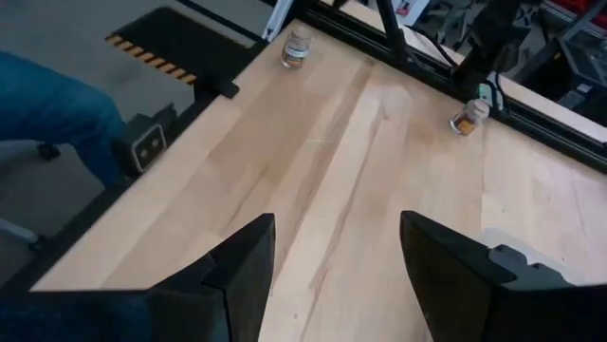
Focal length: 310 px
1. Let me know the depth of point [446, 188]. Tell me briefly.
In camera coordinates, point [446, 188] has a depth of 46.2 cm.
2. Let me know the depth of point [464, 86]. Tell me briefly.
In camera coordinates, point [464, 86] has a depth of 59.2 cm.
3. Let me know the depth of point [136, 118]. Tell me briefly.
In camera coordinates, point [136, 118] has a depth of 31.5 cm.
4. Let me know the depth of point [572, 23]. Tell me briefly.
In camera coordinates, point [572, 23] has a depth of 268.8 cm.
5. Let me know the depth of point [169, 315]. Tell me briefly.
In camera coordinates, point [169, 315] has a depth of 3.9 cm.
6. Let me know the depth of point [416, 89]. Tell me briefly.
In camera coordinates, point [416, 89] has a depth of 59.0 cm.
